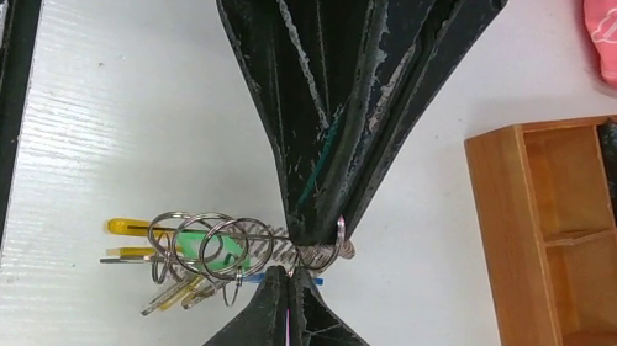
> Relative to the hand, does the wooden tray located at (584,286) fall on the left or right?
Should be right.
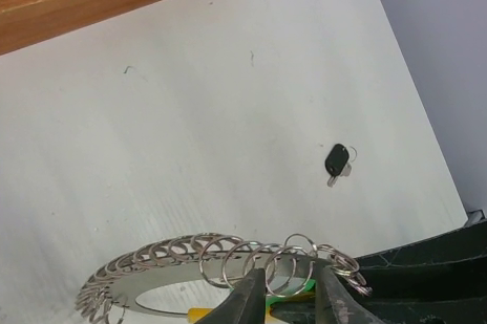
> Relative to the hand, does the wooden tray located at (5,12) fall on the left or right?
Should be left.
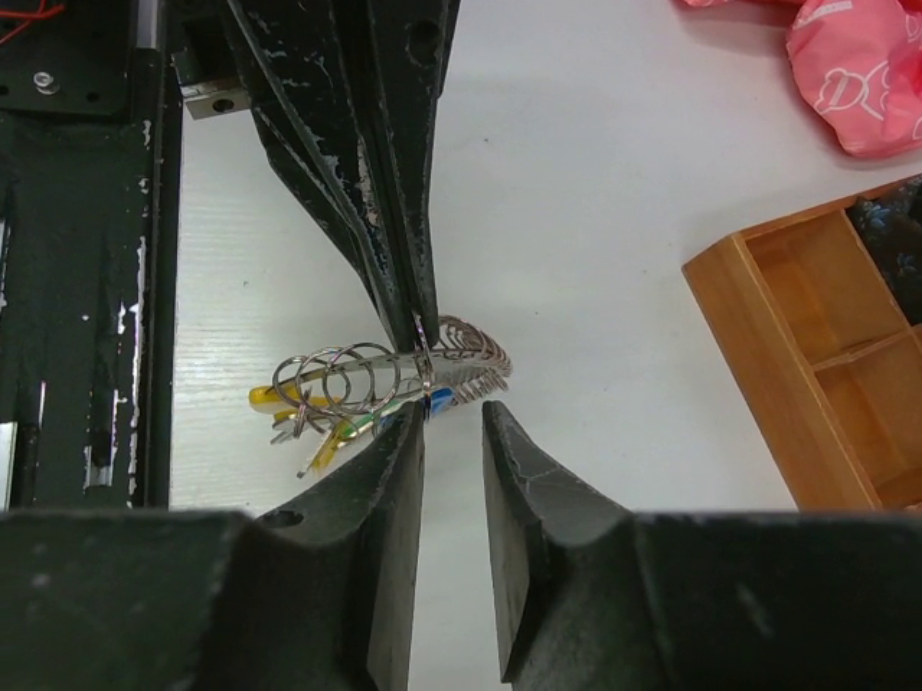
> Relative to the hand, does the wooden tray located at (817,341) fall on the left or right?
Should be right.
